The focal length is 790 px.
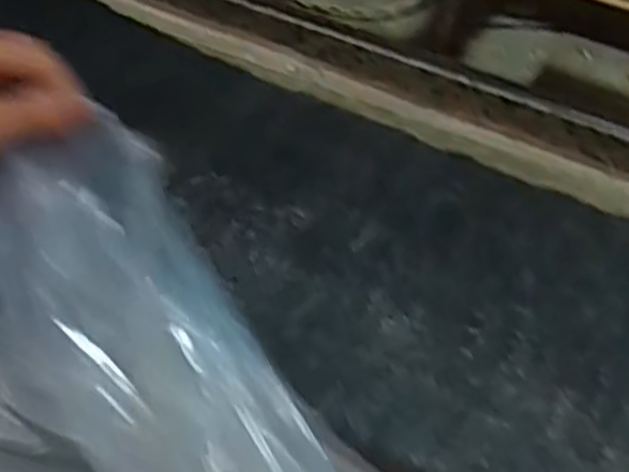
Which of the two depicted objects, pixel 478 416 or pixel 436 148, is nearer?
pixel 478 416

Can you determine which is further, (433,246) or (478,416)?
(433,246)

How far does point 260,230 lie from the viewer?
16.19 inches

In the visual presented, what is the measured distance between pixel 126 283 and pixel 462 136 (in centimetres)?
21.7

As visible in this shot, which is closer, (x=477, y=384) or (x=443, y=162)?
(x=477, y=384)

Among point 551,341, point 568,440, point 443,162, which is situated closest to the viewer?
point 568,440

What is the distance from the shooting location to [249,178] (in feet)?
1.413

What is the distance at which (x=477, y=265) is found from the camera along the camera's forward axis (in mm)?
403

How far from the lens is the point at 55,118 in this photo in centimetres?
40.9

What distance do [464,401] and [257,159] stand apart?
0.566 feet

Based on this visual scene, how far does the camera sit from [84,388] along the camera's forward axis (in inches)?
15.63

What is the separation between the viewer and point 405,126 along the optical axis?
47.6cm

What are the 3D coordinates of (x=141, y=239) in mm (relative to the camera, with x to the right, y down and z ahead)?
(-82, 2, 376)

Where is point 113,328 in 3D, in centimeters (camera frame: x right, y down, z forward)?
(-9.5, 4.4, 37.7)

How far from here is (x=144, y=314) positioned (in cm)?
37.7

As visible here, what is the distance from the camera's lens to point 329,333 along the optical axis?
37.7 cm

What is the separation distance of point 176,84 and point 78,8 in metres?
0.118

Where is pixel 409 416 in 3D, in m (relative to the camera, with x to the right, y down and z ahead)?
(0.042, 0.079, 0.346)

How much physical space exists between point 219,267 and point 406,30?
251mm

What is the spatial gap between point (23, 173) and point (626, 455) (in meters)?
0.309

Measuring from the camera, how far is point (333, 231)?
413 mm

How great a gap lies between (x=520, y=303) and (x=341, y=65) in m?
0.194

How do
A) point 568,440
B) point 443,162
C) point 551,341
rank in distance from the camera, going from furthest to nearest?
point 443,162 → point 551,341 → point 568,440
